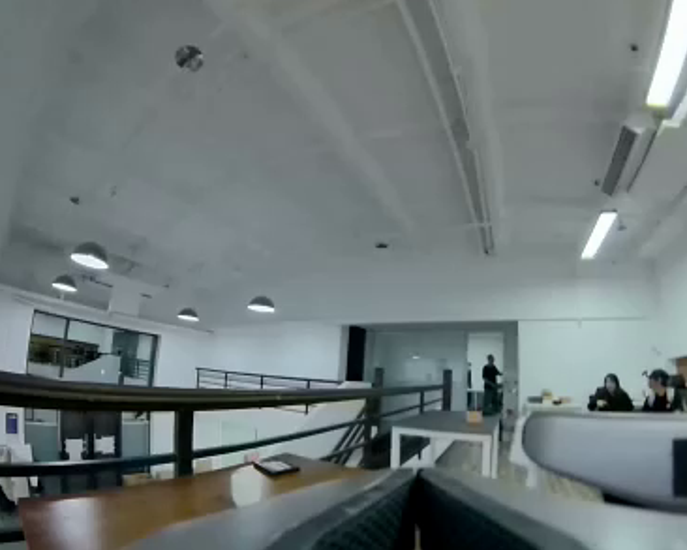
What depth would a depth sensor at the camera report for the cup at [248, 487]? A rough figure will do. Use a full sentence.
In camera coordinates, the cup at [248, 487] has a depth of 73 centimetres.

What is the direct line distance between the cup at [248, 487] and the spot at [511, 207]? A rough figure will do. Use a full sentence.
The 3D distance between the cup at [248, 487] and the spot at [511, 207] comes to 431 centimetres.

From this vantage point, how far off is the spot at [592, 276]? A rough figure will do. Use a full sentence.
The z-distance from the camera to the spot at [592, 276] is 379 centimetres.

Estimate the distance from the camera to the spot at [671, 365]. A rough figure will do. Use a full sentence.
The spot at [671, 365] lies at roughly 236 centimetres from the camera.

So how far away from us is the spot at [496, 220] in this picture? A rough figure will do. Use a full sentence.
The range from the camera to the spot at [496, 220] is 371 centimetres.

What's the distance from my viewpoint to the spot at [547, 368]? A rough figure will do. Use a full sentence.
In camera coordinates, the spot at [547, 368] has a depth of 370 centimetres.

